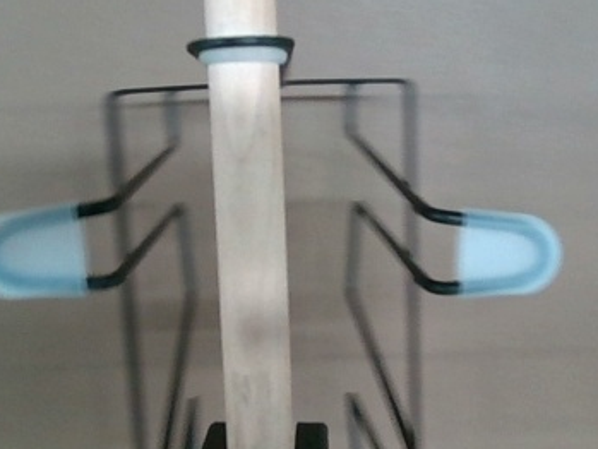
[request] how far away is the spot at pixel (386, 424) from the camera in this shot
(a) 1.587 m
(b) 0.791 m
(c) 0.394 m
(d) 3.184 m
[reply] c
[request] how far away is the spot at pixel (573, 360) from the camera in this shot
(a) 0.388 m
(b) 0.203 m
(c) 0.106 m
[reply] a
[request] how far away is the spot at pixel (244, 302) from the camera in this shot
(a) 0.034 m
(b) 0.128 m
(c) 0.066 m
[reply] b
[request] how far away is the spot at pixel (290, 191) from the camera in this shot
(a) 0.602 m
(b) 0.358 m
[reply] b
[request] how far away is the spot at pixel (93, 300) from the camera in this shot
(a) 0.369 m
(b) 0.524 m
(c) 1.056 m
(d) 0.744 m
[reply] a
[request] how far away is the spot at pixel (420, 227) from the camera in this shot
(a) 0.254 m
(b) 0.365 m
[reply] b
